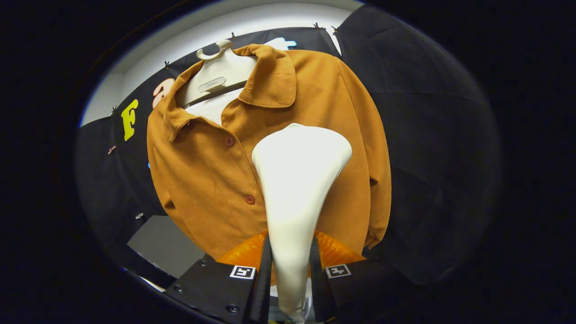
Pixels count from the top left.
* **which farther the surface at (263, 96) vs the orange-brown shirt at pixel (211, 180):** the orange-brown shirt at pixel (211, 180)
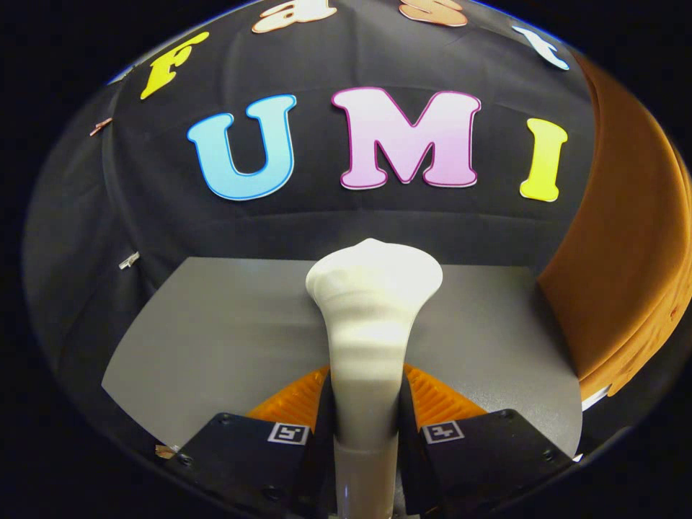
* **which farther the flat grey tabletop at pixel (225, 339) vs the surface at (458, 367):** the flat grey tabletop at pixel (225, 339)
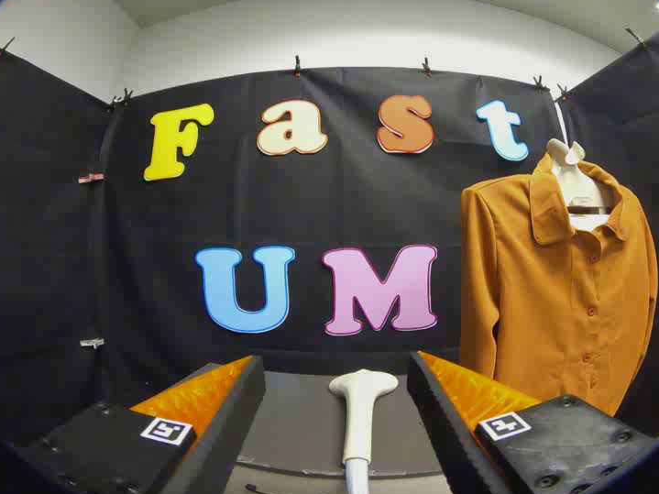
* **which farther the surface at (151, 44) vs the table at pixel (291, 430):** the surface at (151, 44)
